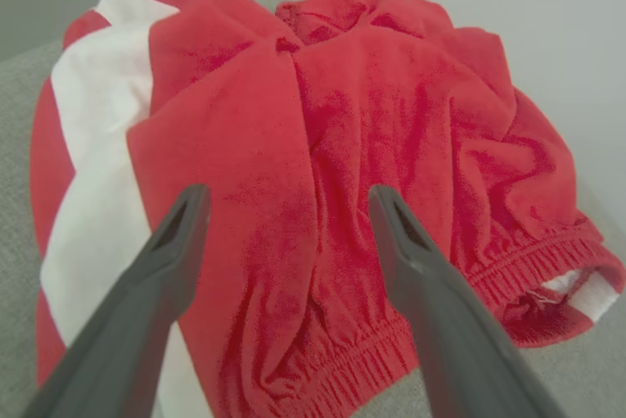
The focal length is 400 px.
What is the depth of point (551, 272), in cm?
14.0
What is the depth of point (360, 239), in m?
0.133
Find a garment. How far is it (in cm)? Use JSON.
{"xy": [324, 99], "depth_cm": 13.8}
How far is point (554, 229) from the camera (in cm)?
14.9
